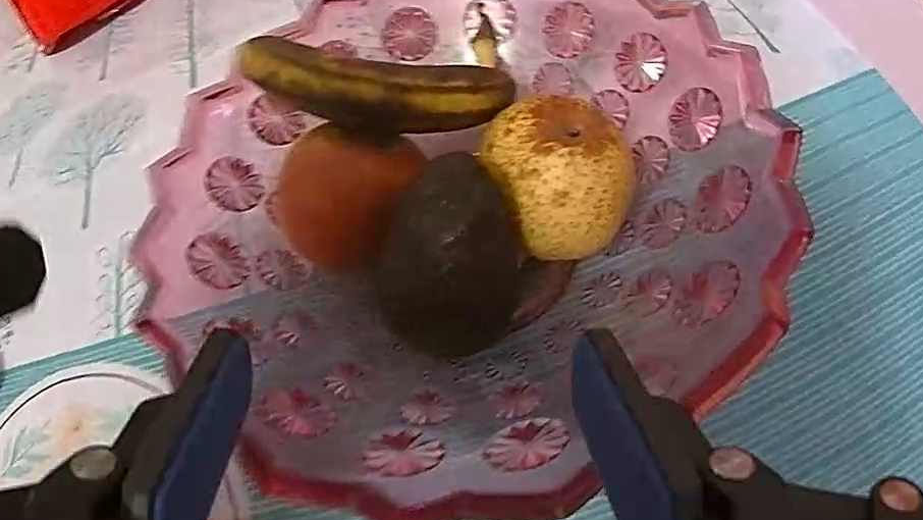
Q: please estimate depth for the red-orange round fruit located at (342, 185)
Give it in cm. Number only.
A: 25.2
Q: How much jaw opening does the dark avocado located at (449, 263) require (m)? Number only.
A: 0.053
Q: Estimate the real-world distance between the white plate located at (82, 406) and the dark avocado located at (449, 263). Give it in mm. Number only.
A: 220
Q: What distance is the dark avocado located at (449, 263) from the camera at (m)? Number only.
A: 0.216
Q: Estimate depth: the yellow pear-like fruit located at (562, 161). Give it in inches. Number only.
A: 9.0
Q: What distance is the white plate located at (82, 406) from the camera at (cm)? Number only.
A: 28.3
